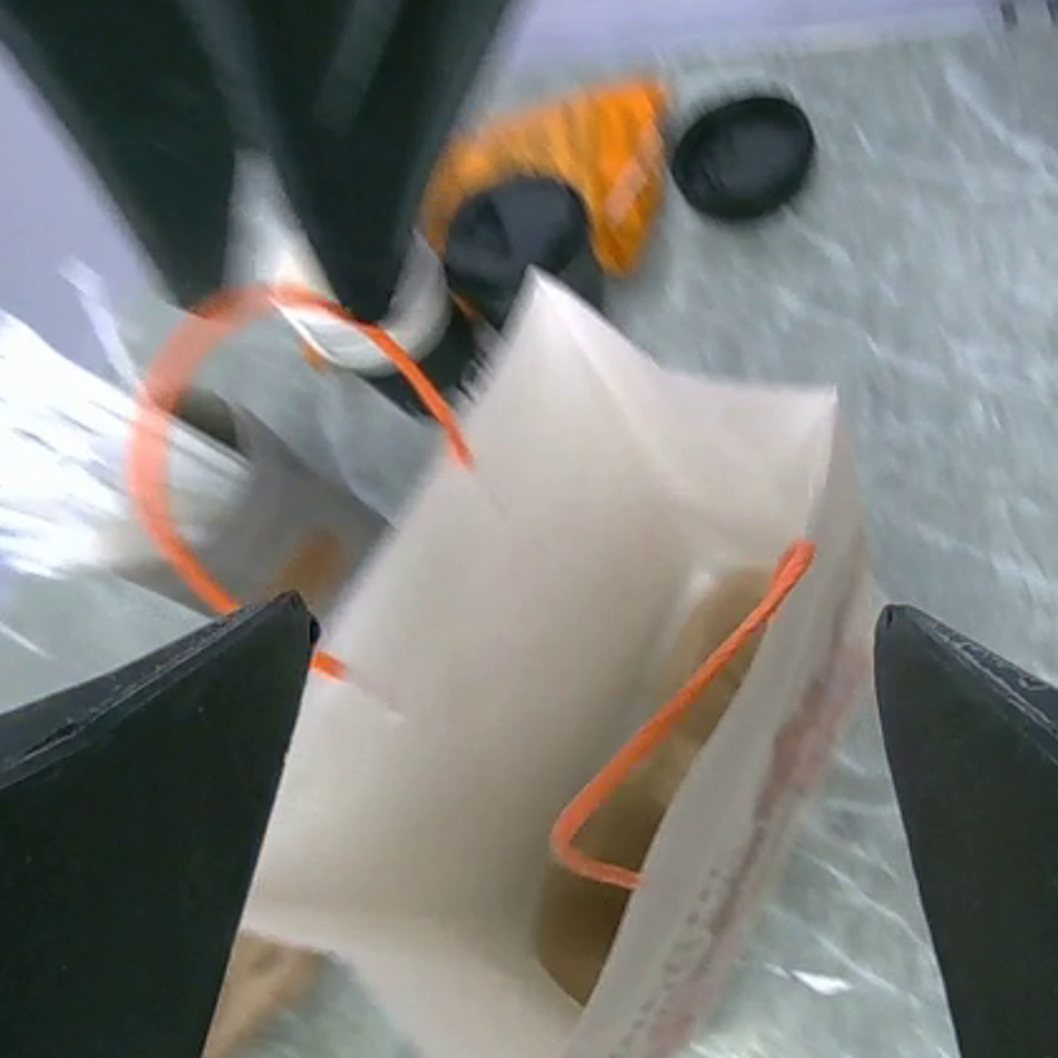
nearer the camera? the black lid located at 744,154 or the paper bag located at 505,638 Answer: the paper bag
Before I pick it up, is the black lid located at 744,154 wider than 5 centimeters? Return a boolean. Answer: true
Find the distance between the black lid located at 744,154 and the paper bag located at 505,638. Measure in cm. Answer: 40.3 centimeters
